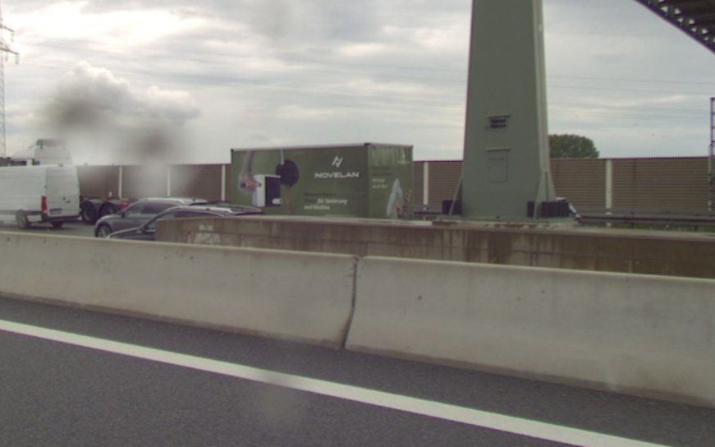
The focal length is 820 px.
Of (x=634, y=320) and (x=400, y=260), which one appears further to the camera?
(x=400, y=260)

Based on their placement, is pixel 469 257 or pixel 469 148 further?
pixel 469 148

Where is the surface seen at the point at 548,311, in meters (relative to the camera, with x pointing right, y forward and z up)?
(1.39, 6.48, -0.63)

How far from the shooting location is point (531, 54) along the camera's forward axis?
8664 mm

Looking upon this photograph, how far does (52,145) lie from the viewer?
38.3 m

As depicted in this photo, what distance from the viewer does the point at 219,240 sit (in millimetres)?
10163

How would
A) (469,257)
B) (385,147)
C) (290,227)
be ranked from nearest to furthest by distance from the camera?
1. (469,257)
2. (290,227)
3. (385,147)

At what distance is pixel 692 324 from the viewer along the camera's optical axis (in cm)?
599

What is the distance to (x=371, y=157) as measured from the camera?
63.2 ft

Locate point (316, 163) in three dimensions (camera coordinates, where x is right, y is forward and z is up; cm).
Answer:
(-103, 2005, 144)

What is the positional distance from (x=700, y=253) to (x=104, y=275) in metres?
5.91

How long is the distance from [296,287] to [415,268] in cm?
123

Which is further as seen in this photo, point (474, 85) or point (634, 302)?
point (474, 85)

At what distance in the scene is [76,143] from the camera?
39.0 m

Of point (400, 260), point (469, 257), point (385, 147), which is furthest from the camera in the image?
point (385, 147)

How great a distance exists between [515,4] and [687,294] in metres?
3.84

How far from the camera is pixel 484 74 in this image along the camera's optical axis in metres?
8.92

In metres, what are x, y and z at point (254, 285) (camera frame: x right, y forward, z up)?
(-1.00, 7.94, -0.59)

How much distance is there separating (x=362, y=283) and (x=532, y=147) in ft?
8.30

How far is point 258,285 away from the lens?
25.9 feet

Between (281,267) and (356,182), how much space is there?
11.8m

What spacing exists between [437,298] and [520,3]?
3462 mm

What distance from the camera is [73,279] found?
9323mm
